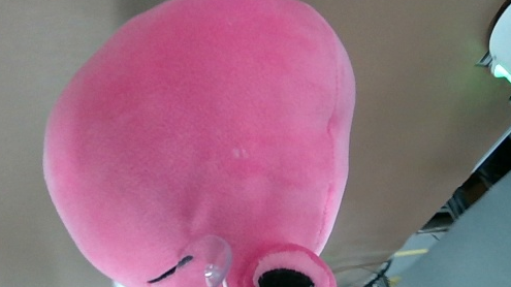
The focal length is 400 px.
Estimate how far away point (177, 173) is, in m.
0.19
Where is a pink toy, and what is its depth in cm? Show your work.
Position in the image: (201, 156)
Endpoints: (44, 172), (344, 188)
Size in the image = sqrt((344 - 44)^2 + (188 - 172)^2) = 300 px
Real size: about 15.1 cm
Distance from the camera = focal length * real size / size in the image = 400 * 15.1 / 300 = 20.1 cm
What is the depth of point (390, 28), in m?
0.53
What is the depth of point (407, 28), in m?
0.54
